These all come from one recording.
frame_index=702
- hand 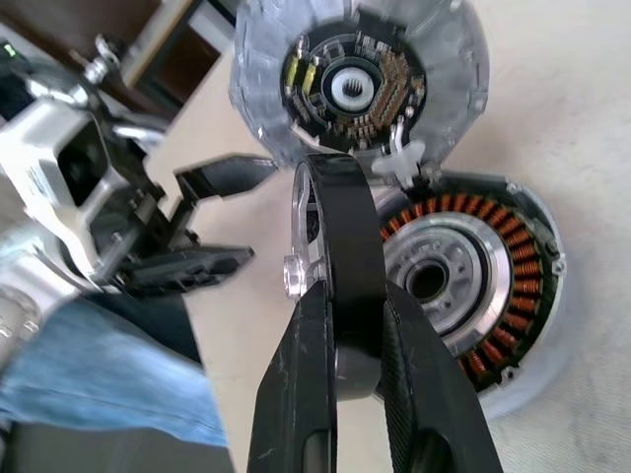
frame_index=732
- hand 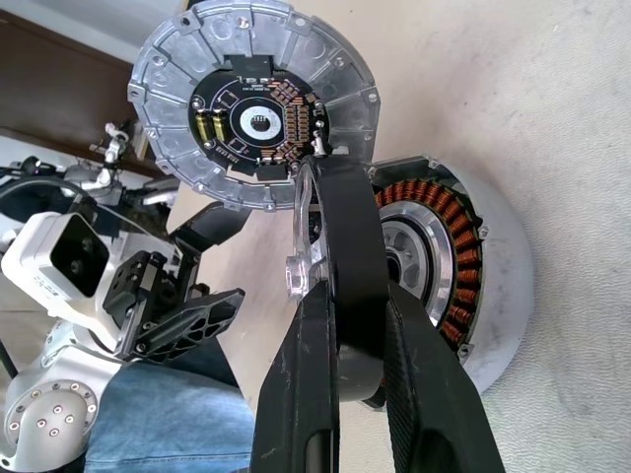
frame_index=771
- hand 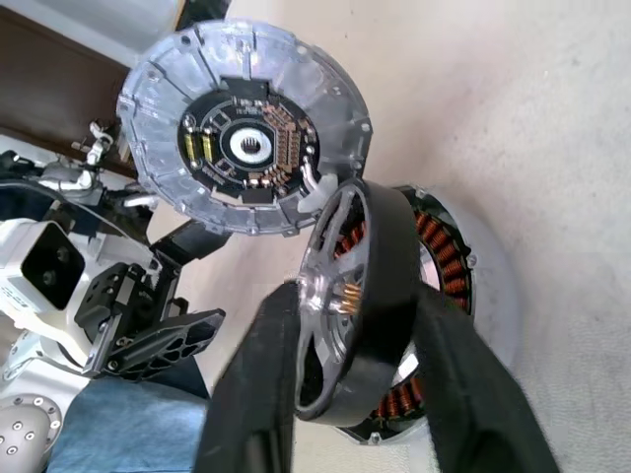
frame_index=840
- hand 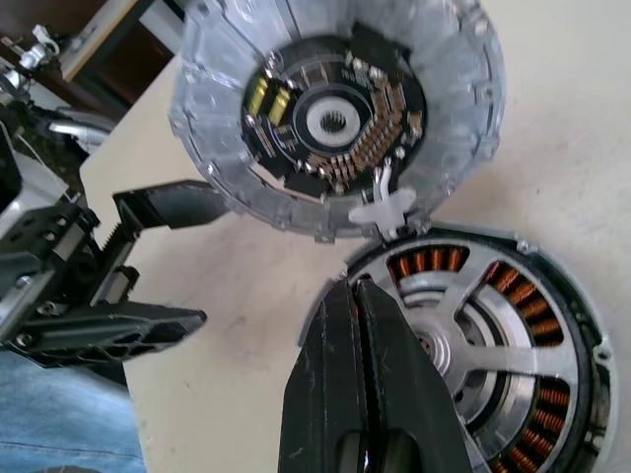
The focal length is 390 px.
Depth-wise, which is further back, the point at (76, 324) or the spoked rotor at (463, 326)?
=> the point at (76, 324)
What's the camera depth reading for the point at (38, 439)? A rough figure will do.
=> around 21 inches
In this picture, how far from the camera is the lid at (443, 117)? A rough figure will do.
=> around 4 inches
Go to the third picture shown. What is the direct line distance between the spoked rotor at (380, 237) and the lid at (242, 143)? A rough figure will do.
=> around 3 inches
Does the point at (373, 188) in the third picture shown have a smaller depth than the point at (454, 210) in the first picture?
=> yes
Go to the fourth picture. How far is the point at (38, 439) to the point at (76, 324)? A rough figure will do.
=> around 22 inches
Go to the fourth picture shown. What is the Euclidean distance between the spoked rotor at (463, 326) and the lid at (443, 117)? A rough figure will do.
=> around 2 inches
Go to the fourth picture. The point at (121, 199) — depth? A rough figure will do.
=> around 7 inches
